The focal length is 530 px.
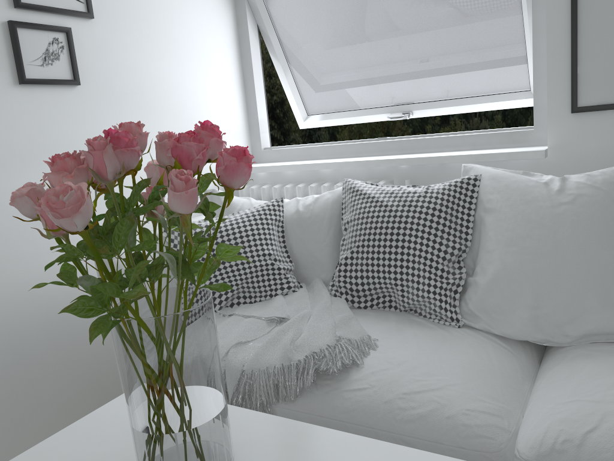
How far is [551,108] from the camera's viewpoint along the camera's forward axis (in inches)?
74.4

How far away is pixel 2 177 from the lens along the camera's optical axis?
1.66 m

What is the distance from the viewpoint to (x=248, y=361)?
4.78ft

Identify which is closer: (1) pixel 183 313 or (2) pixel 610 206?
(1) pixel 183 313

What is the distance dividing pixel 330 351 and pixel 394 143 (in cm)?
121

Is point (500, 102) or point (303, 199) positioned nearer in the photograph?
point (303, 199)

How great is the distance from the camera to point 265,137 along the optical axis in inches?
108

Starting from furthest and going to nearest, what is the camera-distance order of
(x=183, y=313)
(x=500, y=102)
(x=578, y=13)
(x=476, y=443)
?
1. (x=500, y=102)
2. (x=578, y=13)
3. (x=476, y=443)
4. (x=183, y=313)

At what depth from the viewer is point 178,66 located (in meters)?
2.31

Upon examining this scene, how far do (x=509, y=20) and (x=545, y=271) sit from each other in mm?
1254

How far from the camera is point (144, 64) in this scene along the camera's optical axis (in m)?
2.14

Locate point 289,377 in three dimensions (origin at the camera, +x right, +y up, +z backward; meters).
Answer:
(-0.04, -0.39, -1.39)

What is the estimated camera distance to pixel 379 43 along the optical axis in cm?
252

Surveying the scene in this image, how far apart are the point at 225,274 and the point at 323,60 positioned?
54.7 inches

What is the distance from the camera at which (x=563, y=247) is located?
1.46 m

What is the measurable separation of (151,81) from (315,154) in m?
0.82

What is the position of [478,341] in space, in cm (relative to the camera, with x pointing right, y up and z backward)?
(48, -31, -149)

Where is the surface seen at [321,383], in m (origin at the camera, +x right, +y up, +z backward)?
(0.04, -0.40, -1.39)

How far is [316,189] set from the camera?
90.9 inches

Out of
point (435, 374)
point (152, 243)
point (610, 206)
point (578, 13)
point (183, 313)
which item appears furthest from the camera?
point (578, 13)

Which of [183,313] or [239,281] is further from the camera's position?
[239,281]

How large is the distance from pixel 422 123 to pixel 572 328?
5.42m

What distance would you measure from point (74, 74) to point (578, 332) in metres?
1.80
